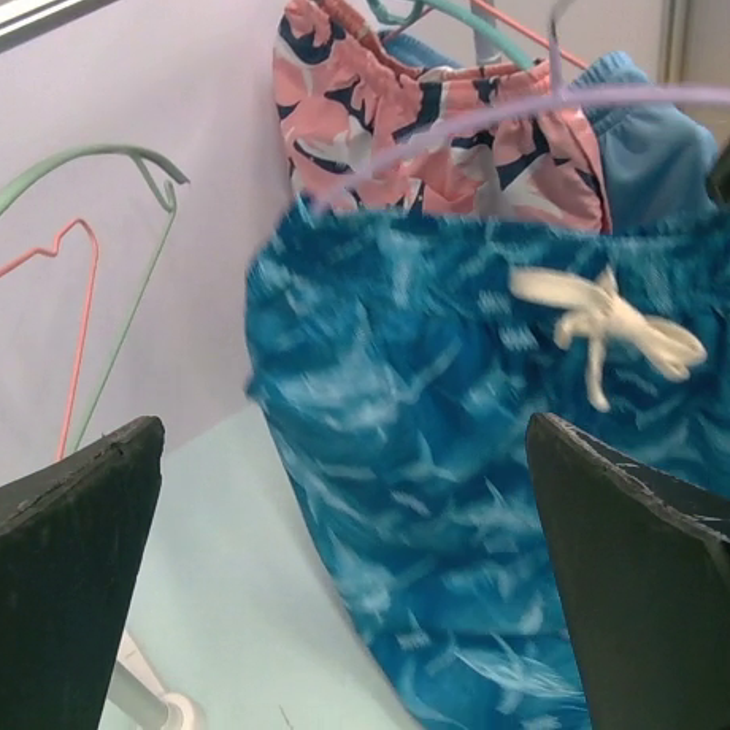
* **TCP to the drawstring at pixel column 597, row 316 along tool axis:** 0.131 meters.
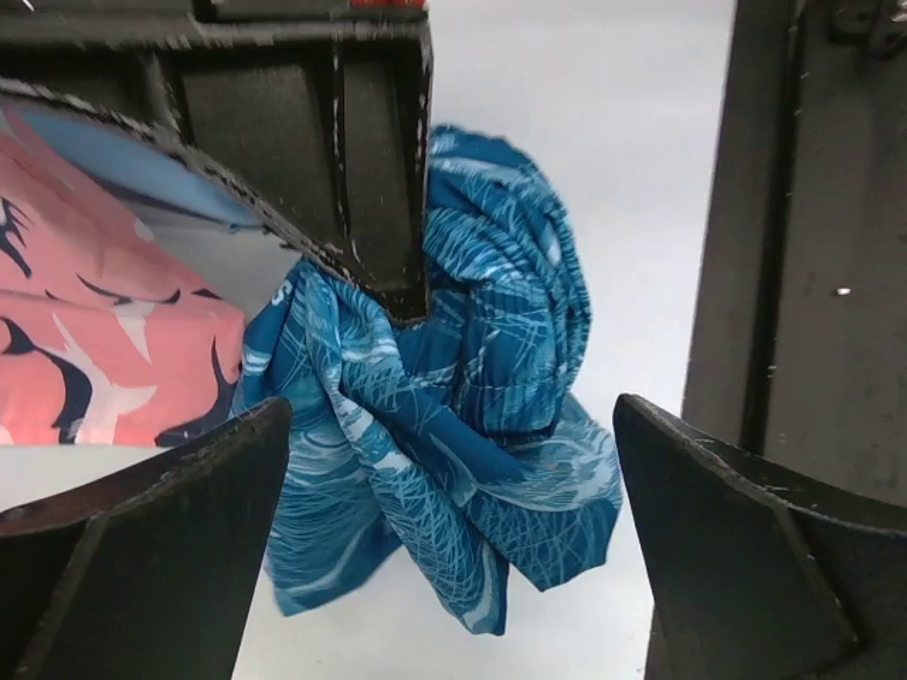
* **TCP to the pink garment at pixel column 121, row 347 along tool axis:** 0.147 meters.
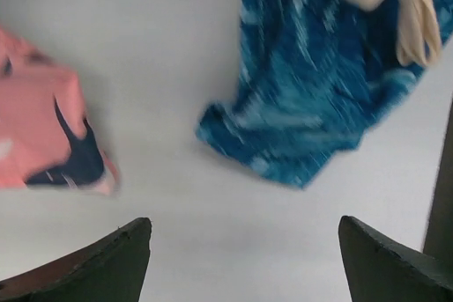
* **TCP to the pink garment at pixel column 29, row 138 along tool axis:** 0.110 meters.
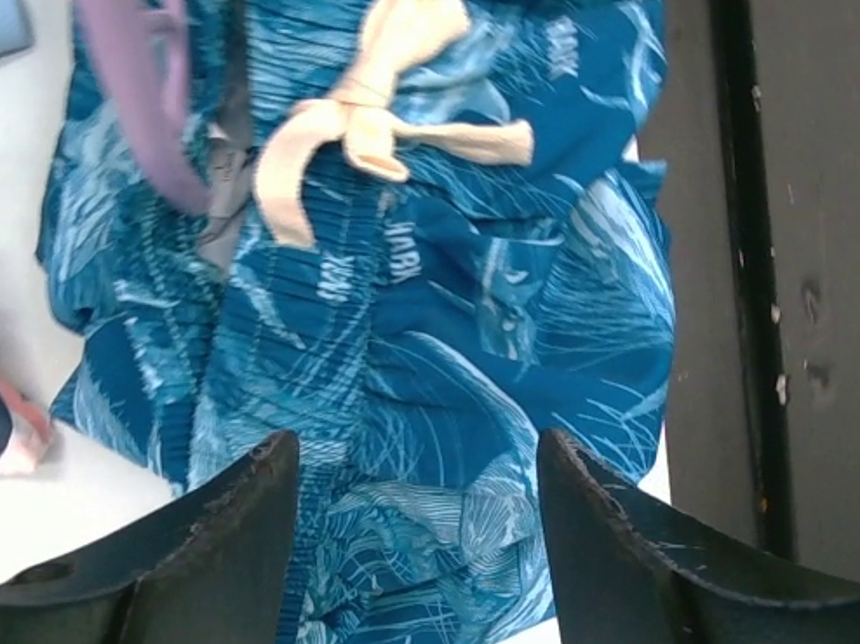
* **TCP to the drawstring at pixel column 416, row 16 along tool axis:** 0.128 meters.
